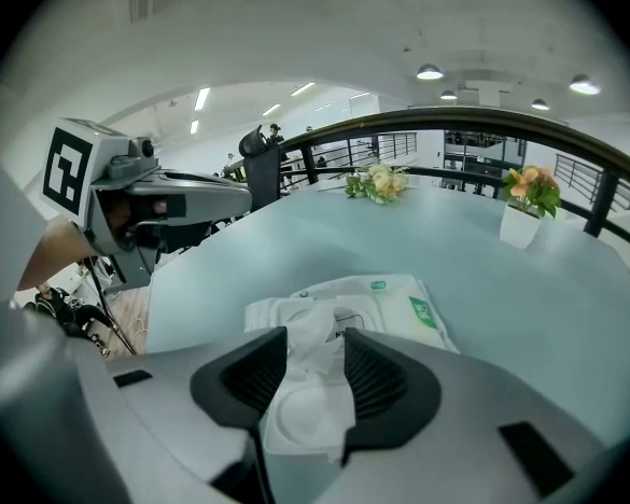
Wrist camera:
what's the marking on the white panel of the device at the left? a black and white square fiducial-style marker
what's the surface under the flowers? a pale blue-green tabletop
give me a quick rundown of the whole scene A gripper's two black ribbed fingers are at a white wipe or tissue over a white and green pack on a pale table. Two bunches of flowers sit toward the far edge, and another gripper-like device with a square marker is at the left. Behind the table there's a dark railing, a bright indoor space with ceiling lights, and a few people.
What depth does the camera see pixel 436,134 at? 4008 millimetres
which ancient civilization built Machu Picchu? The Inca built Machu Picchu in the 15th century.
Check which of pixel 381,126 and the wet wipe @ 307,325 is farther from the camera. pixel 381,126
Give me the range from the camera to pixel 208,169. 4602 millimetres
